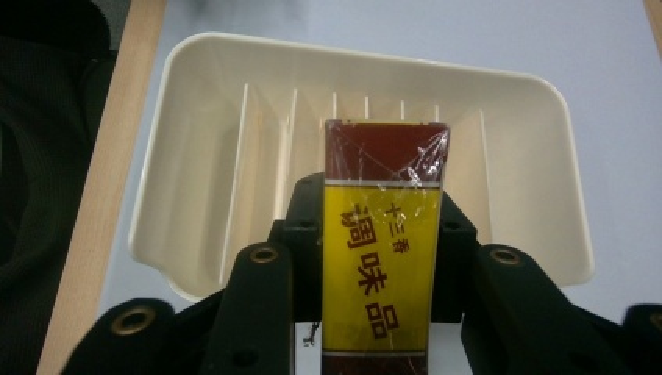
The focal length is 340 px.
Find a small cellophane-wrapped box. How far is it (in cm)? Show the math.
Position in the image: (384, 157)
Edge pixels: (323, 247), (434, 249)
Span in pixels = √((434 − 323)² + (249 − 247)²) = 111 px
True span ≈ 2.4 cm
Depth = focal length × true span / span in pixels = 340 × 2.4 / 111 = 7.4 cm
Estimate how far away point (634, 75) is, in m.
0.34
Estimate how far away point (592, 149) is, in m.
0.31
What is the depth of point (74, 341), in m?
0.23
